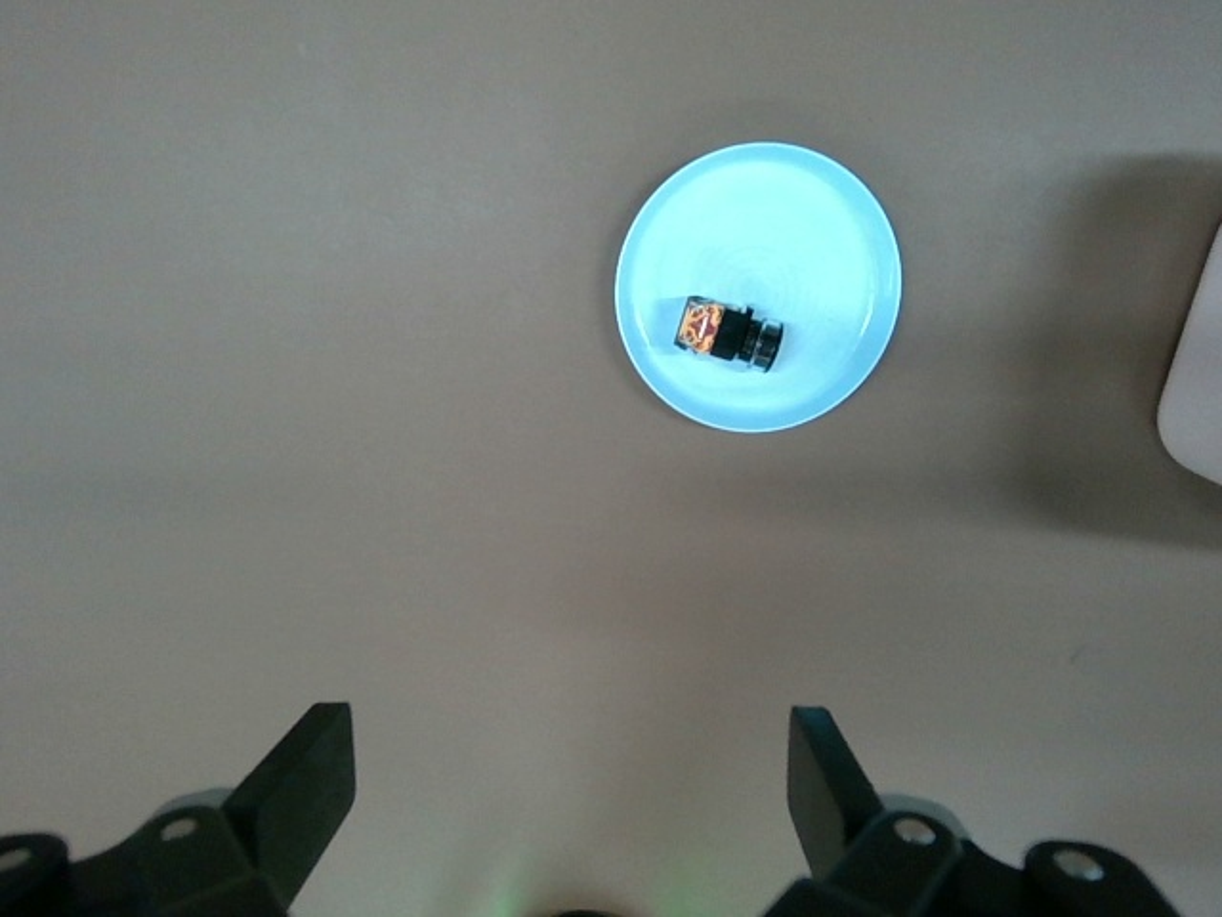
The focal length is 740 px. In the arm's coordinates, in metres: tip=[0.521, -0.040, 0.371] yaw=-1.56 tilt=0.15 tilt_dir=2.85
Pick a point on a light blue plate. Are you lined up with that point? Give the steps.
Light blue plate: at (770, 228)
Spot straight below the gripper: (626, 429)
Error right in the image: about 0.098 m
Error up in the image: about 0.136 m
Image right, in the arm's axes = (cos(yaw), sin(yaw)) = (cos(-1.56), sin(-1.56)) = (0.011, -1.000)
Image up, in the arm's axes = (-sin(yaw), cos(yaw)) = (1.000, 0.011)
Move = error right * image right + error up * image up = 0.098 * (0.011, -1.000) + 0.136 * (1.000, 0.011) = (0.137, -0.097) m
New position = tip + move = (0.521, -0.040) + (0.137, -0.097) = (0.658, -0.137) m
Distance to move = sqrt(0.137^2 + (-0.097)^2) = 0.168 m
Lined up (within 0.02 m)? 0.168 >= 0.02, so no
